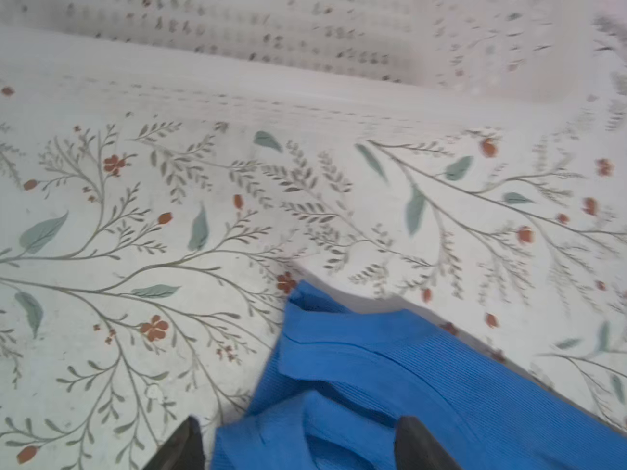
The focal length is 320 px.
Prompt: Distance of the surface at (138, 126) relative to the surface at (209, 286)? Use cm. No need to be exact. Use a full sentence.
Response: Measured in 3D, the distance from the surface at (209, 286) to the surface at (138, 126) is 11 cm.

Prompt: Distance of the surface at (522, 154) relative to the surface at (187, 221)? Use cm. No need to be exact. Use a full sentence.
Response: Measured in 3D, the distance from the surface at (187, 221) to the surface at (522, 154) is 28 cm.

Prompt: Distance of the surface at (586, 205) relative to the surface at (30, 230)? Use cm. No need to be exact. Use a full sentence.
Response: Measured in 3D, the distance from the surface at (30, 230) to the surface at (586, 205) is 43 cm.

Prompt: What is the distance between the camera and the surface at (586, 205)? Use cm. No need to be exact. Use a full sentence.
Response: The surface at (586, 205) appears at a camera distance of 29 cm.

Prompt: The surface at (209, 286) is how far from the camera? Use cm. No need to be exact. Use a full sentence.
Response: The camera is separated from the surface at (209, 286) by 22 cm.

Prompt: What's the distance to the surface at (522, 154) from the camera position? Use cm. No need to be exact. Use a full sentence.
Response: The surface at (522, 154) appears at a camera distance of 28 cm.

